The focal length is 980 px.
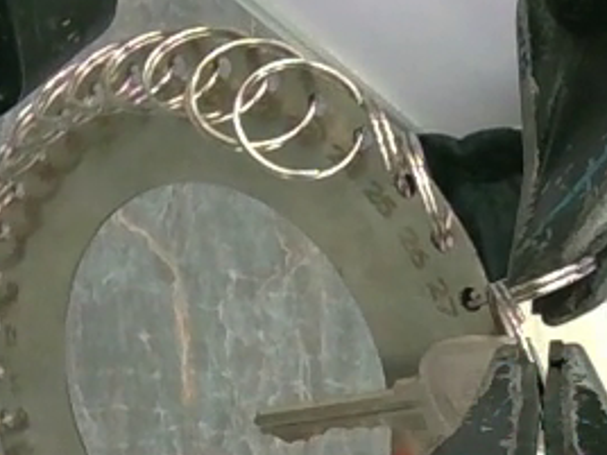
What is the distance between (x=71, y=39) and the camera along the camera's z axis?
1.308 ft

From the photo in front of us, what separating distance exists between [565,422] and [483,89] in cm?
75.9

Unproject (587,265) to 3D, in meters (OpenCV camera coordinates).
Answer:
(0.047, 0.006, 0.159)

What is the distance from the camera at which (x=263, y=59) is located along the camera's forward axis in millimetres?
170

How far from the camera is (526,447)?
9.7 centimetres

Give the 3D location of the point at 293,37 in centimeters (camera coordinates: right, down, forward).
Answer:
(-0.4, -14.3, 76.7)

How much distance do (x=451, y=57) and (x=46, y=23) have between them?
487 millimetres

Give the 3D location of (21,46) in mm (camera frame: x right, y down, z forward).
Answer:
(-93, -62, 374)

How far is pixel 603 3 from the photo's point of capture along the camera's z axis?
0.623 feet

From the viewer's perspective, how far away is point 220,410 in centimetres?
54.5

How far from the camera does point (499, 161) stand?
732 mm

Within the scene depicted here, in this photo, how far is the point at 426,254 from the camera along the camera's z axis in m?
0.166

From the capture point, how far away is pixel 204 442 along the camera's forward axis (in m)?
0.531

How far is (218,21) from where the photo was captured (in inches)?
26.63
